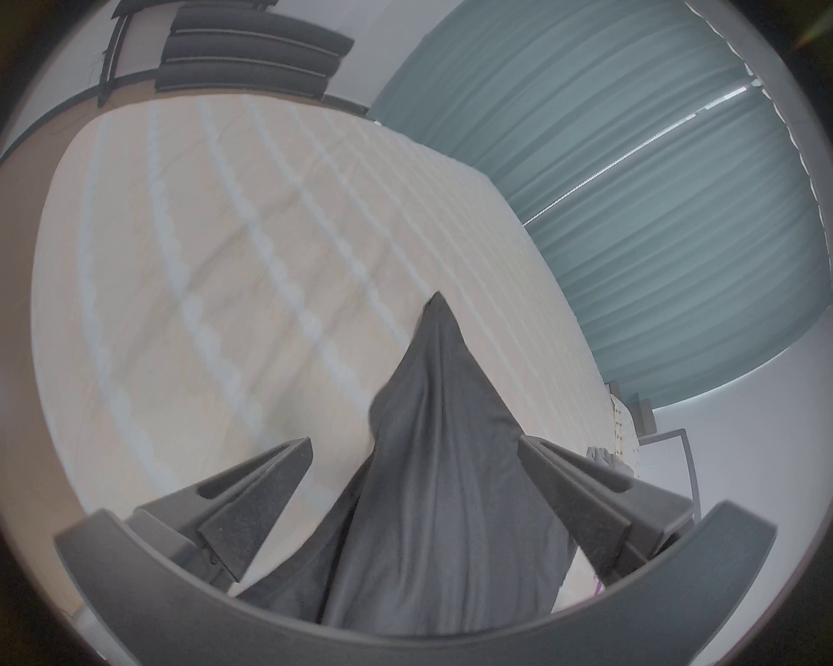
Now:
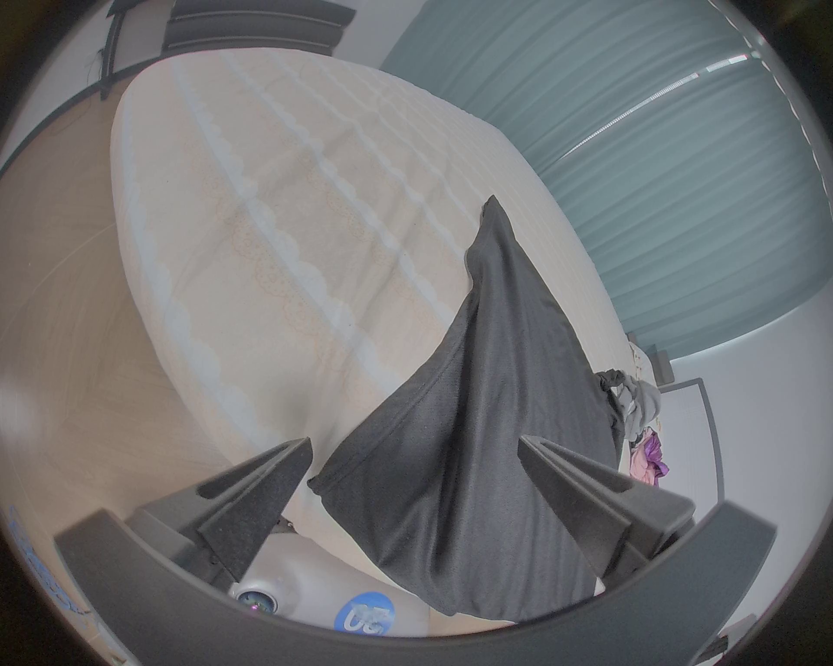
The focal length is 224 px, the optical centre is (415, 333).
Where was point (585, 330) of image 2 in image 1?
[551, 424]
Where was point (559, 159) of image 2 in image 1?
[546, 206]
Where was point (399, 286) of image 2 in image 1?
hidden
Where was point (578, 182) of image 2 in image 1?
[565, 229]
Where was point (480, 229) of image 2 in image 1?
[404, 356]
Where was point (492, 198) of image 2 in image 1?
[437, 295]
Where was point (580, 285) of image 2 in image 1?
[555, 360]
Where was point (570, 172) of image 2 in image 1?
[557, 219]
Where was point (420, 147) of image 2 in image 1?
[347, 231]
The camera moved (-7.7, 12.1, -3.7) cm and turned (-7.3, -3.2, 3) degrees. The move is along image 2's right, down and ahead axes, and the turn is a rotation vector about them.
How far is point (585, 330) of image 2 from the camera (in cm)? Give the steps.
In image 1: (551, 424)
Lens distortion: too large to triangulate
Estimated depth ≈ 42.0 cm
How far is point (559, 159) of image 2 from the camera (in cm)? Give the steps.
In image 1: (546, 206)
Lens distortion: too large to triangulate
Estimated depth ≈ 102.4 cm
